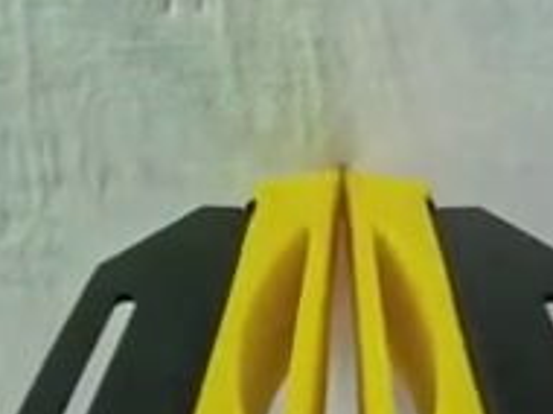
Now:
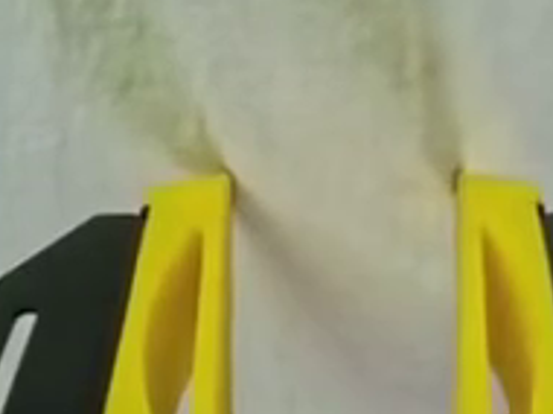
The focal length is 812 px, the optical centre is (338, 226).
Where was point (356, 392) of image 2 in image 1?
[13, 348]
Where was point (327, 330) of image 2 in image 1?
out of view
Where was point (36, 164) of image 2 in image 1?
out of view
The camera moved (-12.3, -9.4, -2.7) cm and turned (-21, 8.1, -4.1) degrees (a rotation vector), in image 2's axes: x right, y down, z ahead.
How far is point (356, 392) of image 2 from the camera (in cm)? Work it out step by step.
Match in image 1: (13, 348)
Lens distortion: too large to triangulate
Depth by eye ≈ 22.1 cm
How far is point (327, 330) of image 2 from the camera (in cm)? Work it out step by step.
Match in image 1: out of view, so can't triangulate
Depth by eye ≈ 21.3 cm
